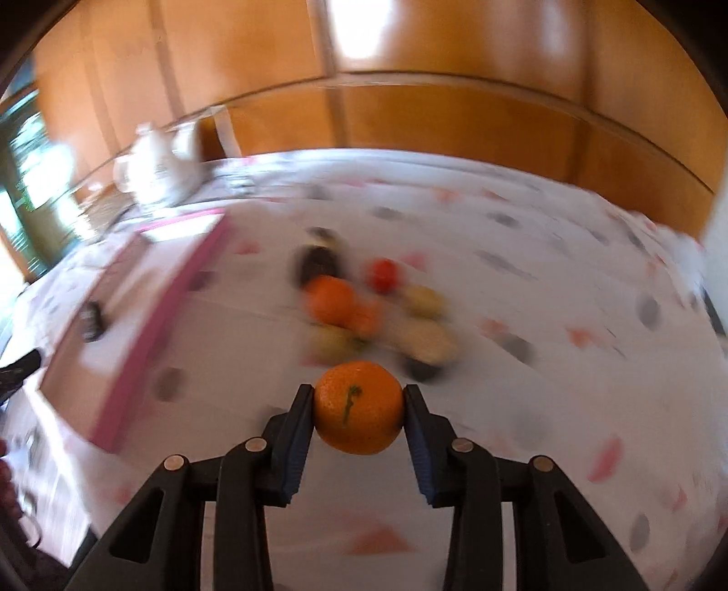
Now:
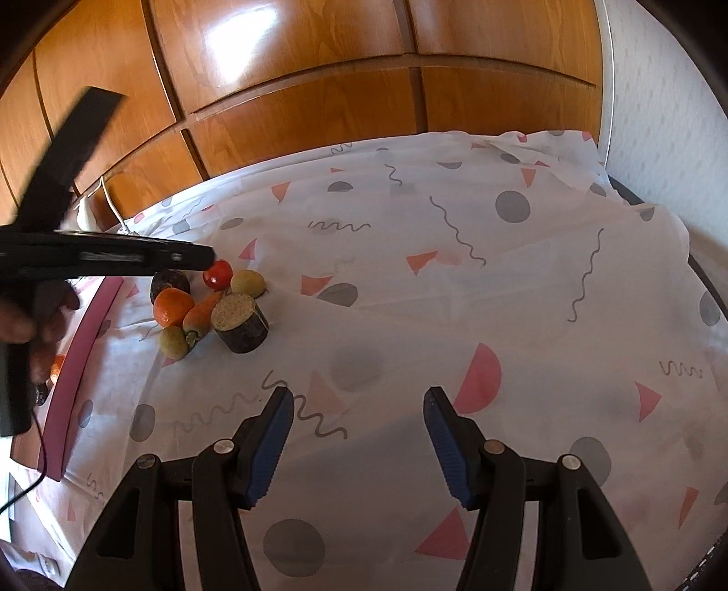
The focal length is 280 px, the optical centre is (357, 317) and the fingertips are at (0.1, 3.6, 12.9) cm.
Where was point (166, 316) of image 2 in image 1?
[331, 312]
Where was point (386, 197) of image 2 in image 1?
[548, 251]
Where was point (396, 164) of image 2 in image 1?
[554, 215]
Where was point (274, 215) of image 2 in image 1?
[438, 225]
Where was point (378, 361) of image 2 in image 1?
[549, 428]
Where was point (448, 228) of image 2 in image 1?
[598, 309]
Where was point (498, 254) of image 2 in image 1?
[634, 353]
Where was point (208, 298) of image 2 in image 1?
[374, 302]
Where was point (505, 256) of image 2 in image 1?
[636, 356]
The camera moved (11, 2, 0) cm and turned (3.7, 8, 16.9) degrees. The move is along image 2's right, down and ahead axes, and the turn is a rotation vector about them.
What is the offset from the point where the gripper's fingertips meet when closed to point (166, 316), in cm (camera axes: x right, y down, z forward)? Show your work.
Same point in image 1: (331, 312)
Lens distortion: too large to triangulate
Depth by eye ~ 18.8 cm
Right of the camera ~ -15.4 cm
Down from the camera ~ -0.1 cm
From the fingertips = (right, down, depth) - fingertips = (-15.4, -0.1, 18.8) - (0.1, 3.6, 12.9) = (-15.5, -3.7, 5.9) cm
Would the fingertips close on that exact spot? no
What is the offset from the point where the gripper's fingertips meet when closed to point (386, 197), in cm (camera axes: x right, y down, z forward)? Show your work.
Same point in image 1: (548, 251)
Lens distortion: too large to triangulate
Depth by eye ~ 27.5 cm
Right of the camera ~ 3.0 cm
Down from the camera ~ -12.7 cm
From the fingertips = (right, down, depth) - fingertips = (3.0, -12.7, 27.5) - (0.1, 3.6, 12.9) = (2.9, -16.3, 14.6) cm
Would the fingertips close on that exact spot? no
